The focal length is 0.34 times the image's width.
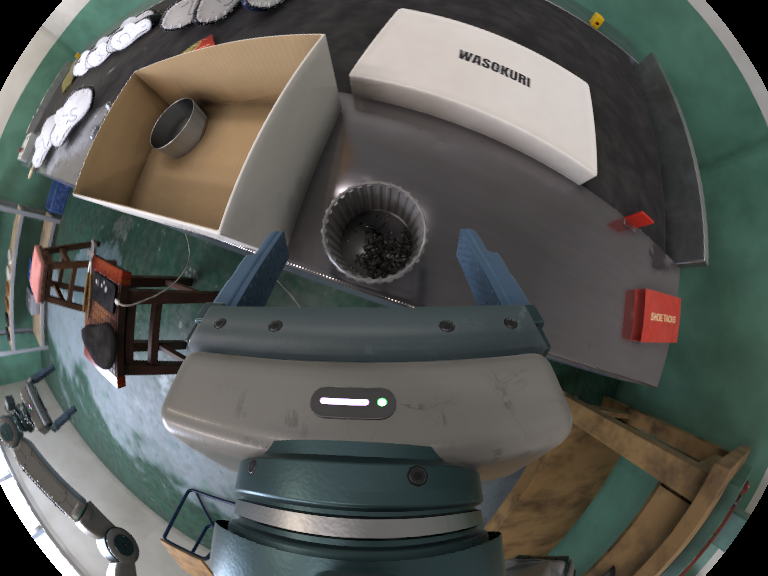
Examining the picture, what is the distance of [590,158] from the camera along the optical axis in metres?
0.222

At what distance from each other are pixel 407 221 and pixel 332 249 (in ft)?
0.252

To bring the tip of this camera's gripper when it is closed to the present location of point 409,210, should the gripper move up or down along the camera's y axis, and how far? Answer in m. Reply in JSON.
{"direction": "up", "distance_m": 0.036}

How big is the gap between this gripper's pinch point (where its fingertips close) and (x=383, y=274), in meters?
0.087

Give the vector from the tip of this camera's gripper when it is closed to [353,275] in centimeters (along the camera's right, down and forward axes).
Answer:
(-1.5, 2.0, 3.0)

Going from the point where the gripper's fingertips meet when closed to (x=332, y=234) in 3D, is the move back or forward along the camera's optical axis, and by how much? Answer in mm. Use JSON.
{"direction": "forward", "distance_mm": 56}

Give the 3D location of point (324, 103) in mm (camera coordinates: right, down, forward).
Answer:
(-59, -182, 208)

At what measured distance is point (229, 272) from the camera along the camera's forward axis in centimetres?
93.3

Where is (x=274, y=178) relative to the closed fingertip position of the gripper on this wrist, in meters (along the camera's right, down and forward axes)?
(-0.079, -0.057, 0.020)

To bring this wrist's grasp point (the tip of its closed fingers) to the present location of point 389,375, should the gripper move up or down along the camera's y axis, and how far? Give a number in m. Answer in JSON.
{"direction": "down", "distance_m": 0.050}

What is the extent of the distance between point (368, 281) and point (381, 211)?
0.095m

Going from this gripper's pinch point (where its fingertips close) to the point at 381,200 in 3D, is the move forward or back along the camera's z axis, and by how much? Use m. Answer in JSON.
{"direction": "forward", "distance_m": 0.064}

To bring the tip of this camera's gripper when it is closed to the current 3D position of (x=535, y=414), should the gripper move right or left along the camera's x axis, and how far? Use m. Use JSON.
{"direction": "right", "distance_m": 0.043}

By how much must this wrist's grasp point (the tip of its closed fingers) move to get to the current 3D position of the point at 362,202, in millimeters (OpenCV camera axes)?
(-11, -47, 63)

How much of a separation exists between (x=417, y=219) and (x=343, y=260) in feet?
0.270

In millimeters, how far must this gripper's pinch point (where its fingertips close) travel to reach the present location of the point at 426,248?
106

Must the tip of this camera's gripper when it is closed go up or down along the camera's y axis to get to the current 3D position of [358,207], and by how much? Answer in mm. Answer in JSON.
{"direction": "up", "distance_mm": 46}

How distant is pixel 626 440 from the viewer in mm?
388

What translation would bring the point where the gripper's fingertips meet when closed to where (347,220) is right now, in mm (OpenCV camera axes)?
(-27, -35, 81)

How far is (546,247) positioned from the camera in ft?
0.834
